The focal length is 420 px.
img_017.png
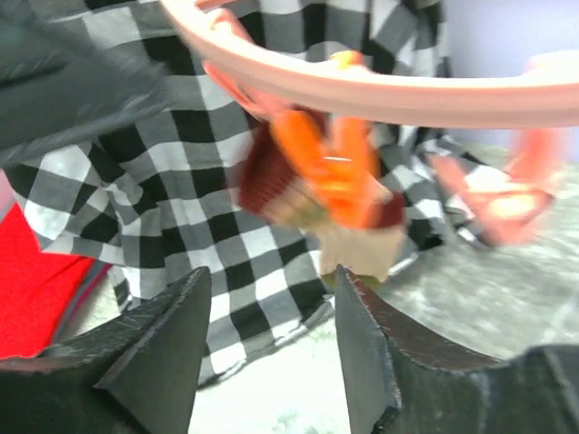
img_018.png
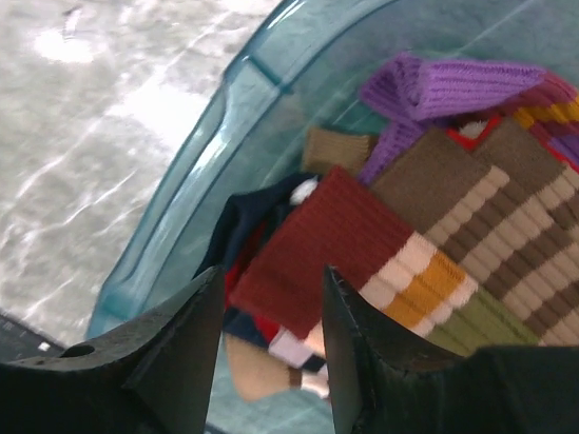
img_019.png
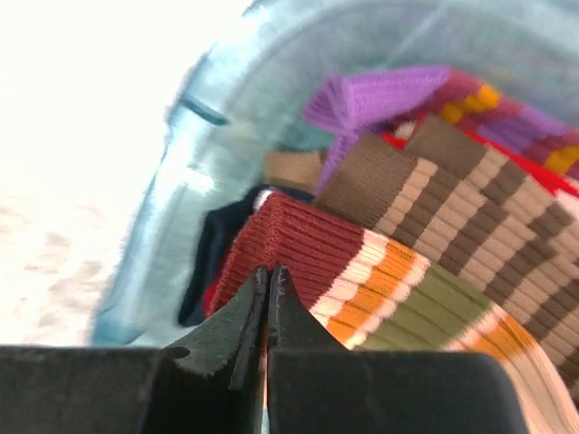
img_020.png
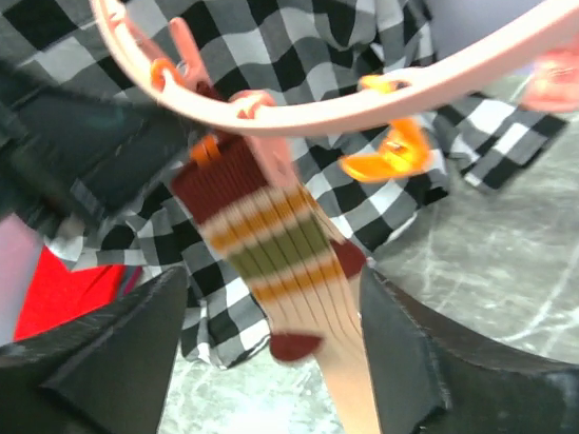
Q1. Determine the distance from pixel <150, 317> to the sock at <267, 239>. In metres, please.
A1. 0.09

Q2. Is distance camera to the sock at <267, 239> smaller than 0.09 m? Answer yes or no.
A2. No.

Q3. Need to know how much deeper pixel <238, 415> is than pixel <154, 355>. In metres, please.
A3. 0.38

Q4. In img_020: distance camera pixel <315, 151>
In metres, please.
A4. 0.57

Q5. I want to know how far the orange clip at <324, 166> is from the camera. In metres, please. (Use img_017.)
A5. 0.17

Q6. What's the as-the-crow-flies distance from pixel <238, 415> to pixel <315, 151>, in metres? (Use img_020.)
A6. 0.35

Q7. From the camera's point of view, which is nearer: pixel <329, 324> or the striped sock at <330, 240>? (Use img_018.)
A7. pixel <329, 324>

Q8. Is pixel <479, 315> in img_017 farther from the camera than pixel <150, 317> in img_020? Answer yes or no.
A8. Yes.

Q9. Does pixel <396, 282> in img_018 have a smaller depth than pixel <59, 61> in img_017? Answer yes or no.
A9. No.

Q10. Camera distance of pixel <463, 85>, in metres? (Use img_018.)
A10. 0.15

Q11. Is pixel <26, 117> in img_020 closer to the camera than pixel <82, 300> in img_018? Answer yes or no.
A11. Yes.

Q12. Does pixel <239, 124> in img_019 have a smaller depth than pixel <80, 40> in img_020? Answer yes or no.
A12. Yes.

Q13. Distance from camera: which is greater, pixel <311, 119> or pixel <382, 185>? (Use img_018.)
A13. pixel <311, 119>

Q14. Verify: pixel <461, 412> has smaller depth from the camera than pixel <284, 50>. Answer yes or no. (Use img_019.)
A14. Yes.

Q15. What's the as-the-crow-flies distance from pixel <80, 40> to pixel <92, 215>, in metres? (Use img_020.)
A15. 0.25

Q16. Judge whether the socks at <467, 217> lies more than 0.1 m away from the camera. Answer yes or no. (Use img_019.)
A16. Yes.

